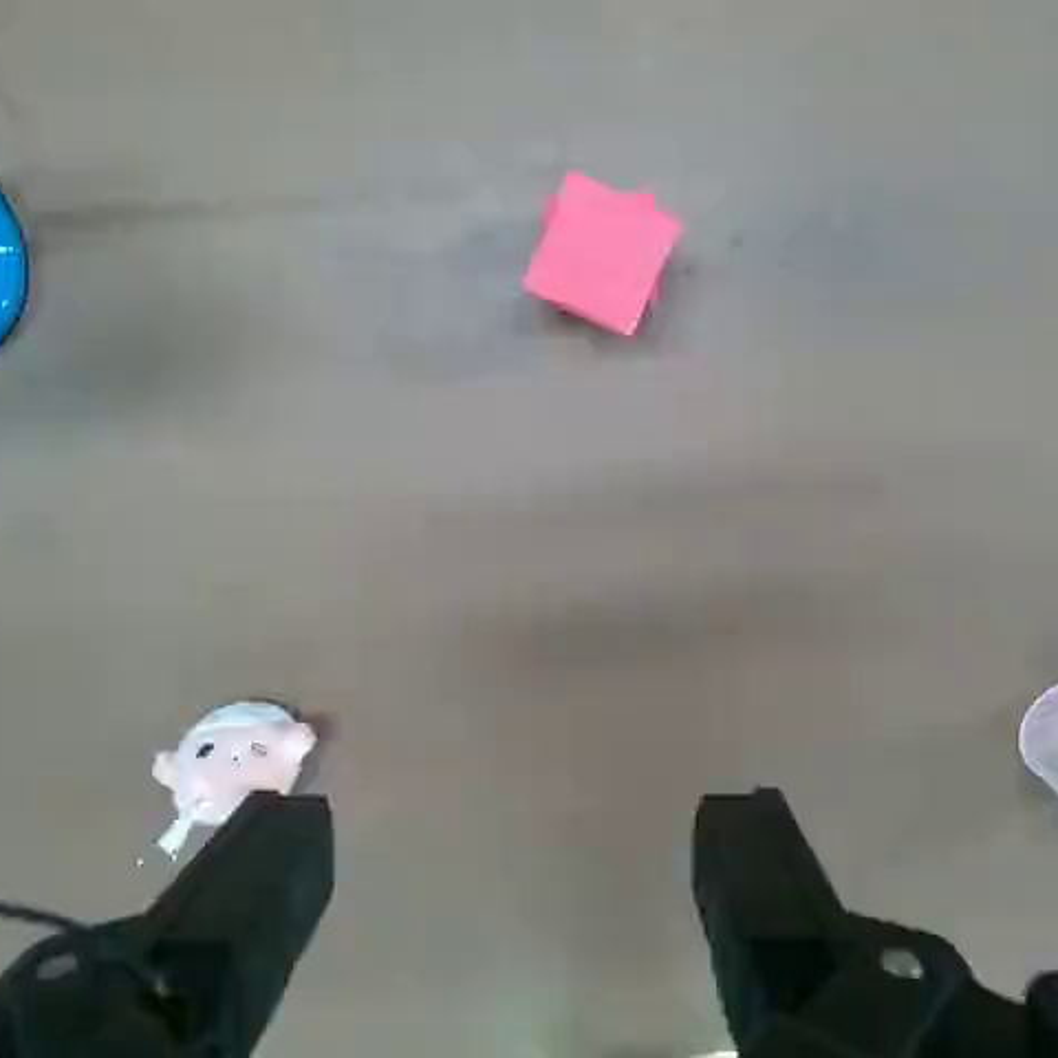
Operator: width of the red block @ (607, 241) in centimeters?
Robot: That'd be about 6.1 cm.
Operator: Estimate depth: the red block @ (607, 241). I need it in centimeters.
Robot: About 41.5 cm from the camera.
